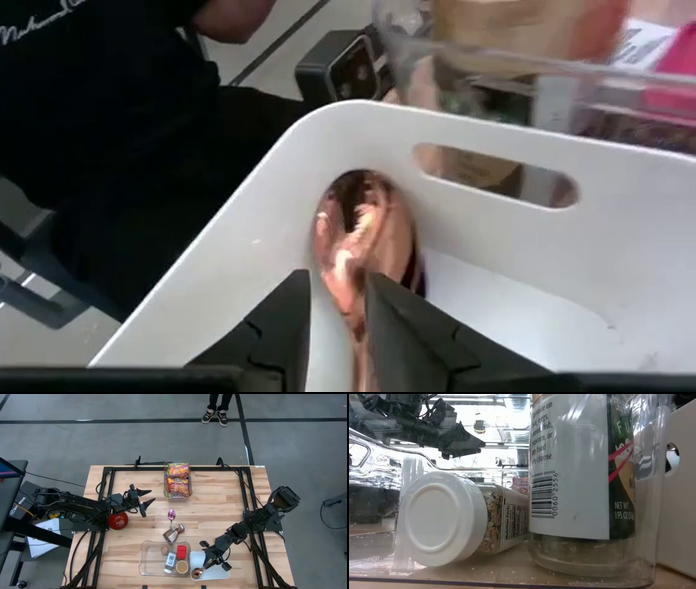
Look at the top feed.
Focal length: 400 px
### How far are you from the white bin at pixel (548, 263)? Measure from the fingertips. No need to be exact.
0.10 meters

